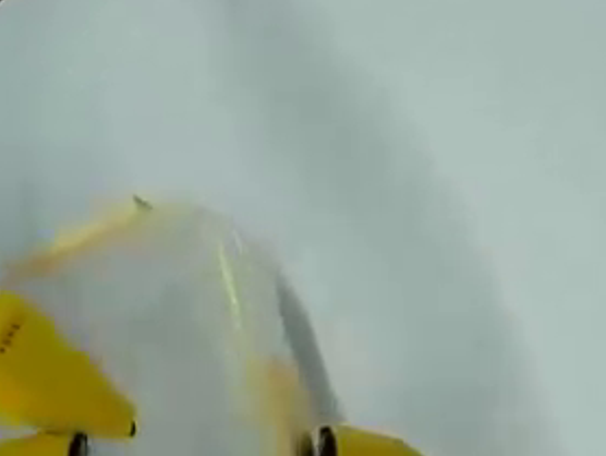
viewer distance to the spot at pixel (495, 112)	196 mm
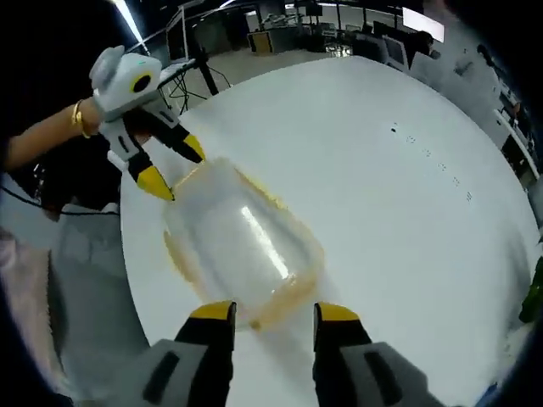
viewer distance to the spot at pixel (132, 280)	231 mm
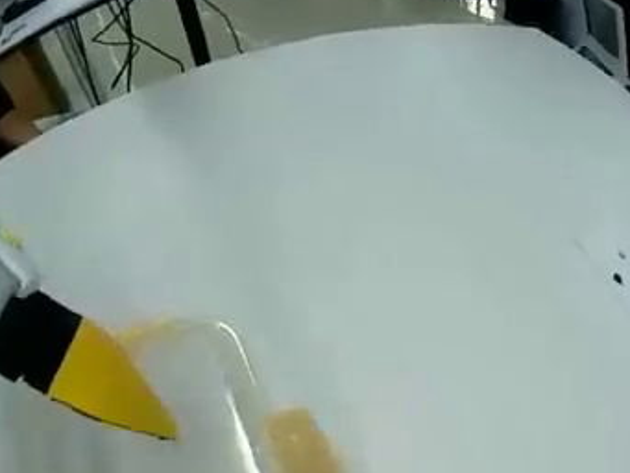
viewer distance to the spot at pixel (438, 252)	273 mm
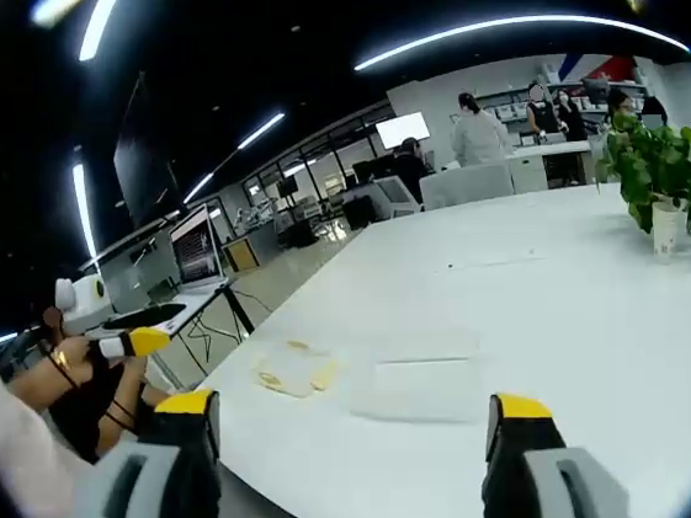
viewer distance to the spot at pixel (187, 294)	770 mm
